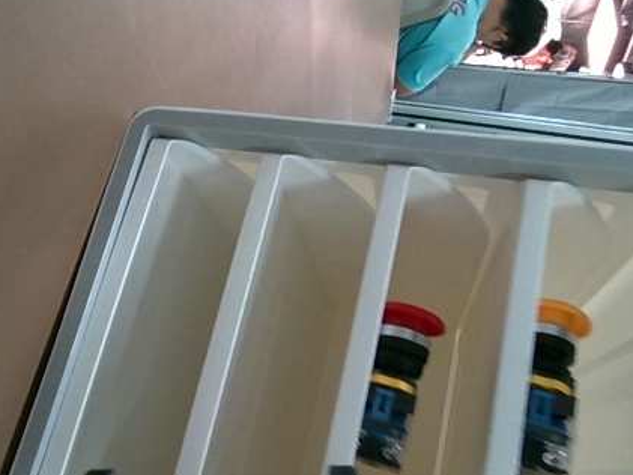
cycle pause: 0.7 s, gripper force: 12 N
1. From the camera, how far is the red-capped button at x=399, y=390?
about 26.8 cm
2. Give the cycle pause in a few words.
0.7 s
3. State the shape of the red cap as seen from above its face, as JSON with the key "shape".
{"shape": "round"}
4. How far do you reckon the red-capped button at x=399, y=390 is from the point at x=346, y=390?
about 2.7 cm
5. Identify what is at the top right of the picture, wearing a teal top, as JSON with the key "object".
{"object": "person"}
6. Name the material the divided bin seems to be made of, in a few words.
Plastic
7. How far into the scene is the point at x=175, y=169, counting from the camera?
about 32.6 cm
